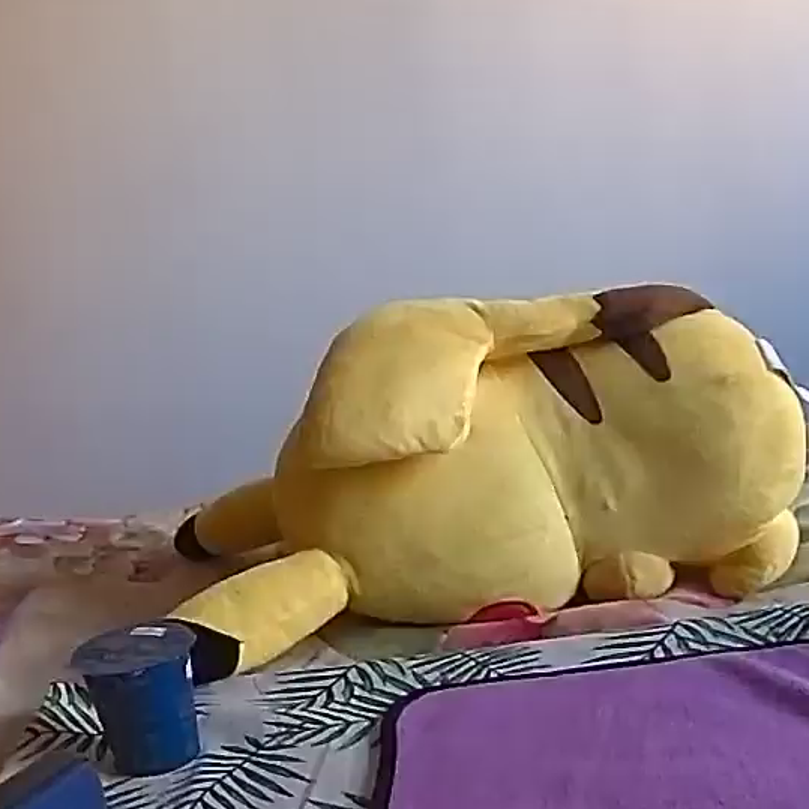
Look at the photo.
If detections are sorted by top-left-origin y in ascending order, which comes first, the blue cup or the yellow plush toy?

the yellow plush toy

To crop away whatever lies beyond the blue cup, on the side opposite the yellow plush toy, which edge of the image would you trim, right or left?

left

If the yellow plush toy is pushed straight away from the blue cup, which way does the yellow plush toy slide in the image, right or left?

right

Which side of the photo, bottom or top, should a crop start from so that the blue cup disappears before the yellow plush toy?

bottom

